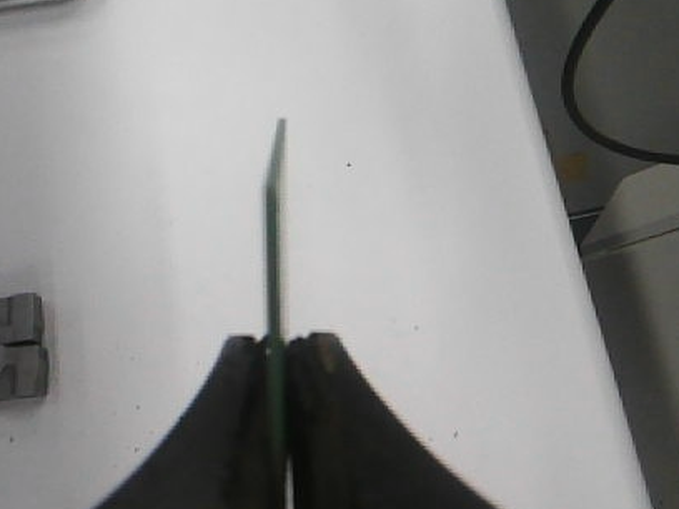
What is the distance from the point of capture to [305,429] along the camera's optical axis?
0.102 meters

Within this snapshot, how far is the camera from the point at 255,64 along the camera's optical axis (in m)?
0.354

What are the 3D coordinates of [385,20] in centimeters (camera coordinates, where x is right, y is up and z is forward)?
(2.0, 10.4, 36.0)

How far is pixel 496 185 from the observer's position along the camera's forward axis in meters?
0.341

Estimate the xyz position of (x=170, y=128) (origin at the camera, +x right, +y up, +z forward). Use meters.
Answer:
(-0.073, 0.054, 0.345)

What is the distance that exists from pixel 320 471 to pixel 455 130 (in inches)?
10.64

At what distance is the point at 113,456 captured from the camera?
31.0 cm

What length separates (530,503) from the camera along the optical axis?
1.016 ft

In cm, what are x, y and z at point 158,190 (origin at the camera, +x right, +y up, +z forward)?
(-7.6, 2.7, 33.8)

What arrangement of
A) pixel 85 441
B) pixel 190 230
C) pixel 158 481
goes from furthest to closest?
pixel 190 230, pixel 85 441, pixel 158 481

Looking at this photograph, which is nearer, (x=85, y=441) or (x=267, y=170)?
(x=85, y=441)

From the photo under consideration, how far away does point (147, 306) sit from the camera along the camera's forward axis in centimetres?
32.5

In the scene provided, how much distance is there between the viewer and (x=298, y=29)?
35.8cm

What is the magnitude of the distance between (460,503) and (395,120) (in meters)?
0.281

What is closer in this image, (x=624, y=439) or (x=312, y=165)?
(x=624, y=439)

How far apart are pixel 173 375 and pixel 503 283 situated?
0.135 m

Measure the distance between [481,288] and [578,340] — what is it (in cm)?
4.0

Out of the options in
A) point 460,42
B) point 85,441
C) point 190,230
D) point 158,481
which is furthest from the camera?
point 460,42

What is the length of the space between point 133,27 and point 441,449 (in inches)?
8.74

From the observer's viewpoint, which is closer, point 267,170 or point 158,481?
point 158,481

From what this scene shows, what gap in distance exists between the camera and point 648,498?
12.32 inches

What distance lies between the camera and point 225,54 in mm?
355

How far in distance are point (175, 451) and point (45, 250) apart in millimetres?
264
